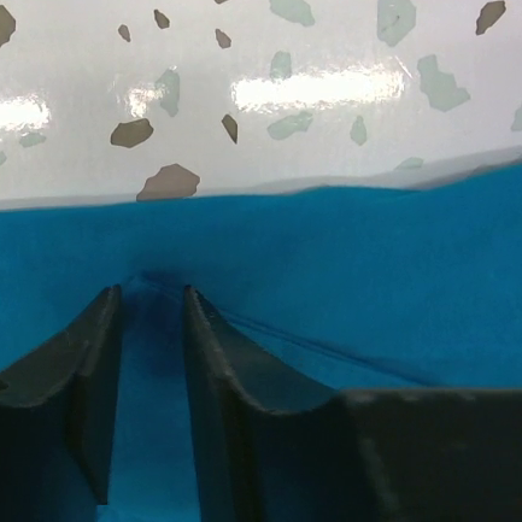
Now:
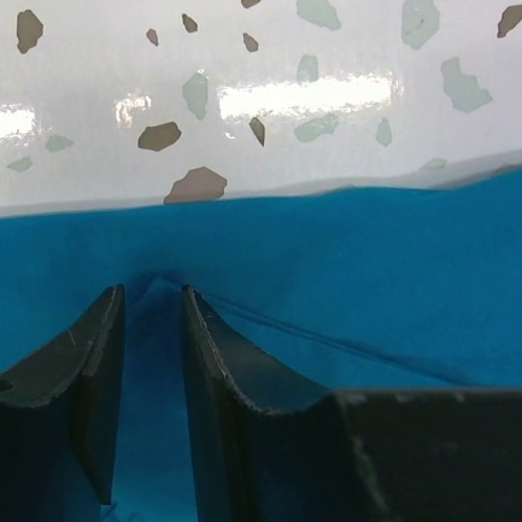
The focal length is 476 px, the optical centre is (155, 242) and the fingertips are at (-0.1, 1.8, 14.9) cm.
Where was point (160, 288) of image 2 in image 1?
[140, 287]
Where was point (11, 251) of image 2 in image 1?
out of view
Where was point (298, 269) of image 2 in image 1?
[271, 268]
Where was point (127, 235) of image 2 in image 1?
[100, 232]
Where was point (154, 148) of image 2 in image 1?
[127, 145]
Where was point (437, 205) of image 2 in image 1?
[412, 206]
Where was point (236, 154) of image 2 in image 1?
[209, 152]
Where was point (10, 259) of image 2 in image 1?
out of view
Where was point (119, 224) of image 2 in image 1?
[92, 221]
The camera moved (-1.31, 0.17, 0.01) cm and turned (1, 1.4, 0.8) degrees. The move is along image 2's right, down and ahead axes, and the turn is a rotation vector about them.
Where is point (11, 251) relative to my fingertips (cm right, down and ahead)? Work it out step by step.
Match in image 1: out of view, so can't triangulate
Depth ≈ 15.8 cm
Right of the camera = (x − centre x) × depth / focal length = (11 − 155) × 15.8 / 476 = -4.8 cm
Down from the camera = (y − centre y) × depth / focal length = (251 − 242) × 15.8 / 476 = 0.3 cm
From the fingertips = (right, down, depth) − fingertips = (-4.8, 0.3, 15.8) − (-0.1, 1.8, 14.9) = (-4.7, -1.5, 0.9) cm
Between the fingers? no
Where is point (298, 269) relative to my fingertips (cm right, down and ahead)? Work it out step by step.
Match in image 1: (271, 268)
Lens distortion: small
Corrected for the turn = (271, 268) rotated by (-1, -1.4, -0.8) degrees = (259, 275)
Shift in x = 259 − 298 = -39 px
Pixels from centre = 259 − 155 = 104 px
Depth = (focal length × move right − pixels from centre × move ahead) / shift = (476 × (-1.31) − 104 × 0.01) / (-39) = (-623.56 − 1.04) / (-39) = -624.6 / (-39) = 16.0 cm
Right of the camera = (x − centre x) × depth / focal length = (298 − 155) × 16.0 / 476 = 4.8 cm
Down from the camera = (y − centre y) × depth / focal length = (269 − 242) × 16.0 / 476 = 0.9 cm
From the fingertips = (right, down, depth) − fingertips = (4.8, 0.9, 16.0) − (-0.1, 1.8, 14.9) = (4.9, -0.9, 1.1) cm
Between the fingers? maybe
